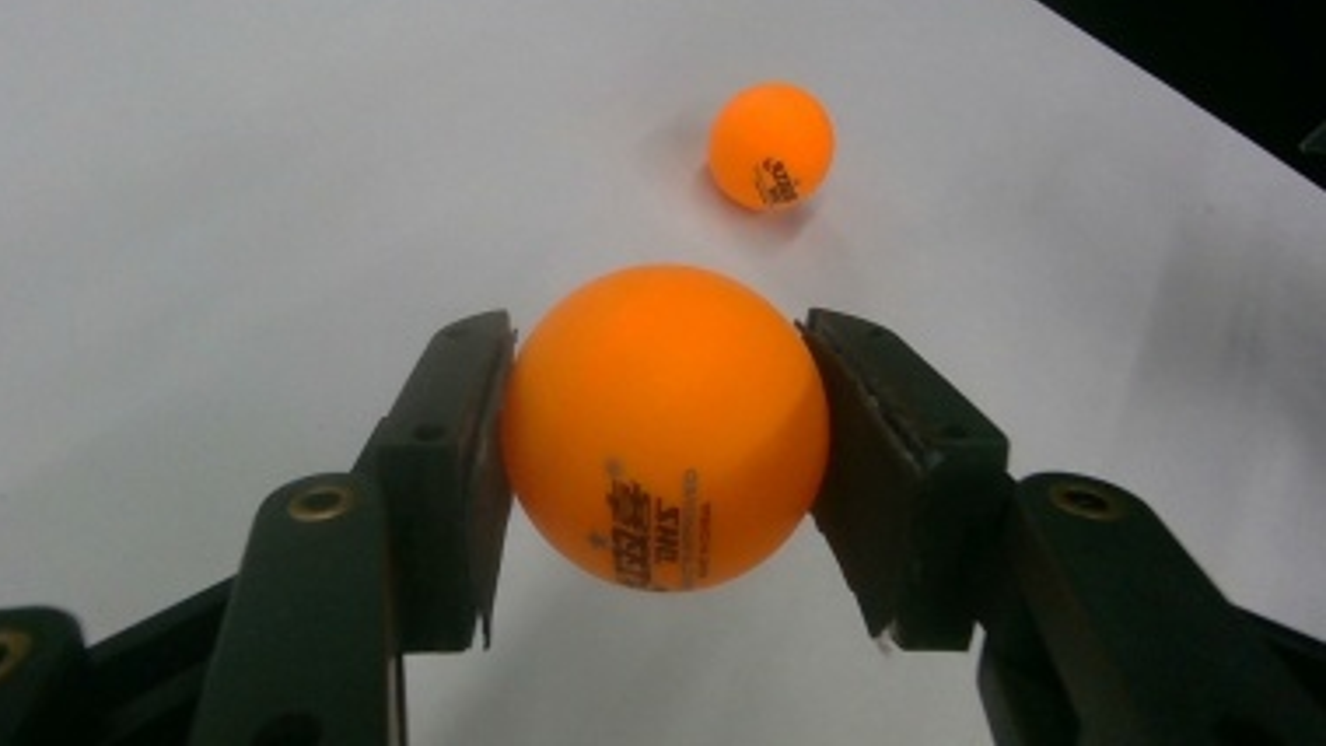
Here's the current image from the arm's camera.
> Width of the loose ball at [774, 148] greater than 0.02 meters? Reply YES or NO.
YES.
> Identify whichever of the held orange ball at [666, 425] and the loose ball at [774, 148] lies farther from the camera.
The loose ball.
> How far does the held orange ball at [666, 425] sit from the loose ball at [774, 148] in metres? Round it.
0.18 meters.
